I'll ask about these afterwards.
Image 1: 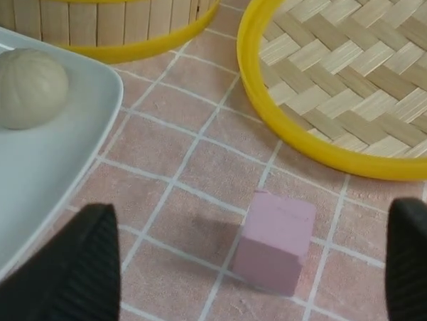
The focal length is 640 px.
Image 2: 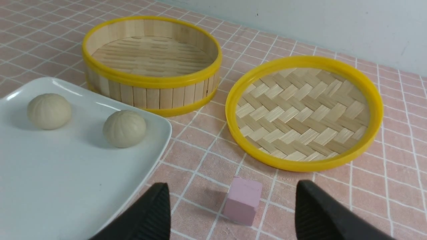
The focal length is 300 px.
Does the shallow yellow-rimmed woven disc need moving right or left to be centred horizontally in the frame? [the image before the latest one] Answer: left
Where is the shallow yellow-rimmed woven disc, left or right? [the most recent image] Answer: right
